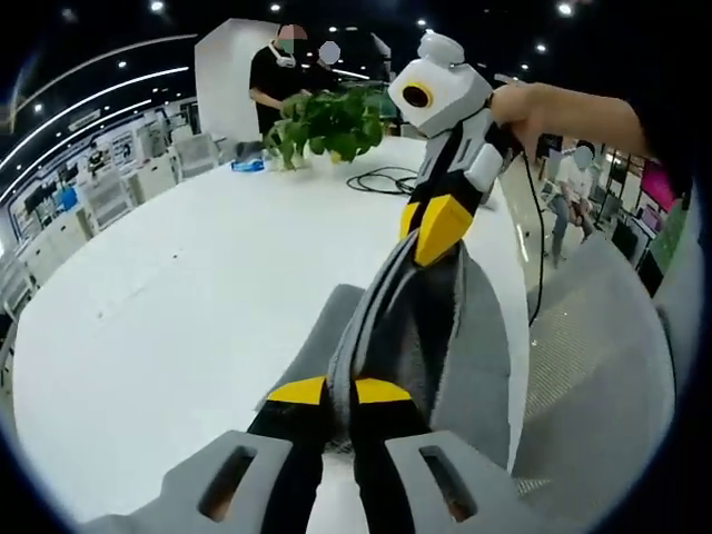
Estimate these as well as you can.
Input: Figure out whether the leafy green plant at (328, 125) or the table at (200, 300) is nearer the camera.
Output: the table
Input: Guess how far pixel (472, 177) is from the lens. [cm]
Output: ~13.2 centimeters
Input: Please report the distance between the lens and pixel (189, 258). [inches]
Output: ~14.4 inches
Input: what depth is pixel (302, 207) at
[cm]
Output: ~51.4 centimeters
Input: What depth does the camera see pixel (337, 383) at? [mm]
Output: ~103 millimeters
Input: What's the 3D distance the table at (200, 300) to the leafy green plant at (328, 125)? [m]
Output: ~0.544 meters
